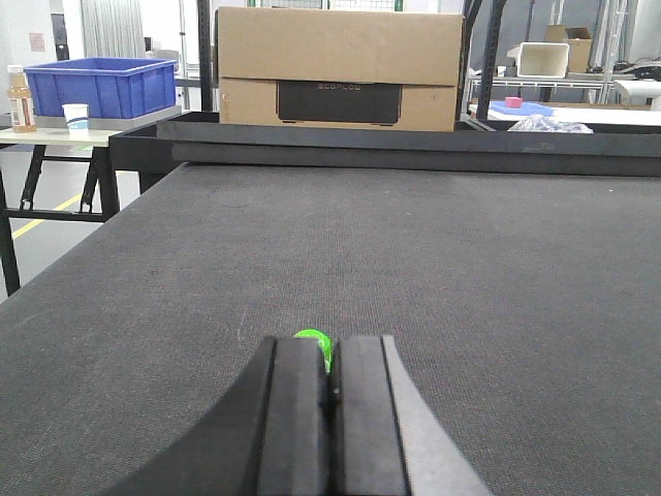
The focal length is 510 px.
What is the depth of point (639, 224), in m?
0.71
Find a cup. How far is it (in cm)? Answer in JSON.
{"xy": [74, 116], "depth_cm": 137.3}
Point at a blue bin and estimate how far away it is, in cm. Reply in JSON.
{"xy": [101, 87], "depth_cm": 143.2}
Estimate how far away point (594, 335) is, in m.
0.43
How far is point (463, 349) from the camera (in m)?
0.41
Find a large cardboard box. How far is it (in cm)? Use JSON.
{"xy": [339, 70], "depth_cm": 94.1}
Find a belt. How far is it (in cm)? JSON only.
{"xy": [413, 269], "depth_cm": 55.2}
